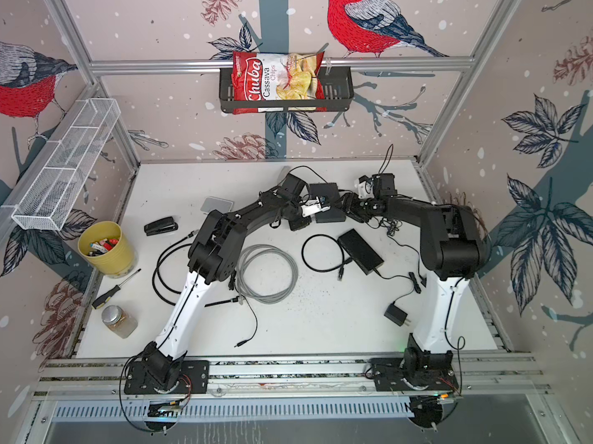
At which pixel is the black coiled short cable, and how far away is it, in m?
(340, 268), 0.929 m
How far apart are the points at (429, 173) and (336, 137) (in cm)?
42.2
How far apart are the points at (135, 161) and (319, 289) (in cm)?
88.1
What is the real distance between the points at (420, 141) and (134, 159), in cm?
116.5
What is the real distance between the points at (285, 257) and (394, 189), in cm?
38.4
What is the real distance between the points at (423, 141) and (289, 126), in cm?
54.6
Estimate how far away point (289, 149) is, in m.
1.244
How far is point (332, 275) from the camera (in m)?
0.921
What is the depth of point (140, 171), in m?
1.217
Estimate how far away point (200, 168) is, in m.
1.247
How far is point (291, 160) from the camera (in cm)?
127.6
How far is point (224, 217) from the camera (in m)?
0.648
